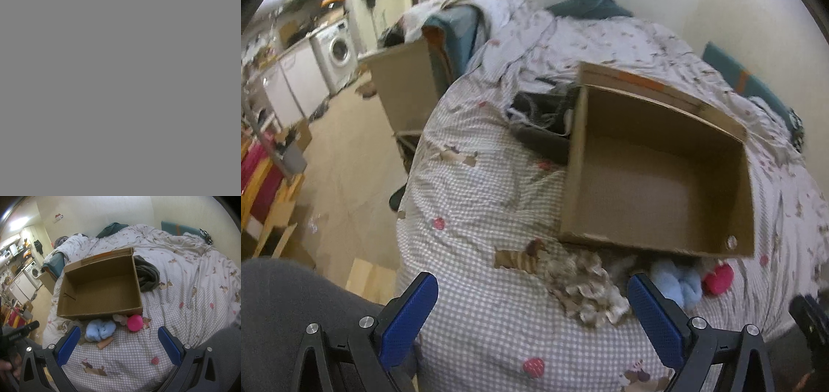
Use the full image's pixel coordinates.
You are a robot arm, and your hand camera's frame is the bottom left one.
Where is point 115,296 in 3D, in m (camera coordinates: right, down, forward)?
(-0.017, -0.013, 0.354)

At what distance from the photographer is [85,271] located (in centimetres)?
33.6

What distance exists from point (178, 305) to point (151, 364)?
0.21 m

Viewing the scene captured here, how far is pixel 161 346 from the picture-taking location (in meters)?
0.21

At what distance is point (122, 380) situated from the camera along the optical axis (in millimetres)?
180

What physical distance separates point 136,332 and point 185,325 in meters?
0.15

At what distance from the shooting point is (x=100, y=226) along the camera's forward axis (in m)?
1.26

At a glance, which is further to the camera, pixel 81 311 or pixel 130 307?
pixel 81 311

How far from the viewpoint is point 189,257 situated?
443mm

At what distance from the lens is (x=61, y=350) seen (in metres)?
0.06

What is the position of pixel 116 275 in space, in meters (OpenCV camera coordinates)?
(-0.015, -0.105, 0.383)

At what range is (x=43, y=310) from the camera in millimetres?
1294

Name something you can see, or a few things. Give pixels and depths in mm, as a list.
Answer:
- fluffy blue toy (100,330): 250 mm
- bed (173,289): 326 mm
- brown cardboard box (99,288): 385 mm
- pink ball (134,322): 251 mm

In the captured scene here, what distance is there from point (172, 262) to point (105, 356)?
540 mm

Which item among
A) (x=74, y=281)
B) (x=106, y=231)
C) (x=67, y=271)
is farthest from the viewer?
(x=106, y=231)

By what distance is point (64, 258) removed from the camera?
0.69 meters

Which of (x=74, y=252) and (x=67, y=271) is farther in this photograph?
(x=74, y=252)

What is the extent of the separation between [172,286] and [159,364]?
297 mm
